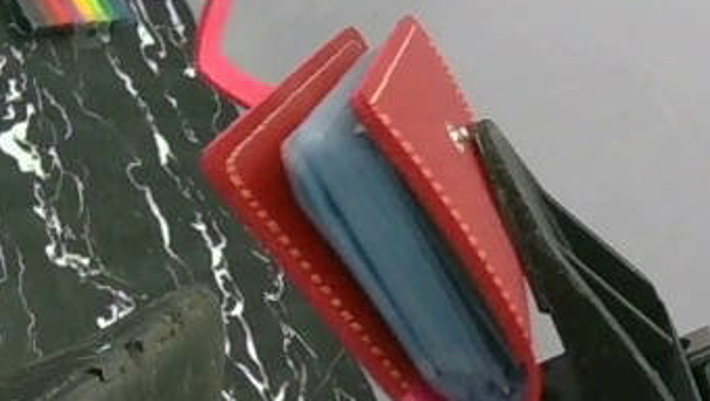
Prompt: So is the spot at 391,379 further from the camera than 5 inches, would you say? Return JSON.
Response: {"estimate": true}

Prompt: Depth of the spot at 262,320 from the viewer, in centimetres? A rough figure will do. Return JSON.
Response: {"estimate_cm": 74}

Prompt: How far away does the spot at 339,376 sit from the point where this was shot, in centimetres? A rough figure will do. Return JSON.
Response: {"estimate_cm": 78}

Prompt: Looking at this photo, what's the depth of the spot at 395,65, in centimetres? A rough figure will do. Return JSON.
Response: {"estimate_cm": 19}

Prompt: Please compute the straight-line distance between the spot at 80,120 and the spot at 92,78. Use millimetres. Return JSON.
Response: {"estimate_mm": 44}

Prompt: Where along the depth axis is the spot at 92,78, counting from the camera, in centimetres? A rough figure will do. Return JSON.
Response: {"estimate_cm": 72}

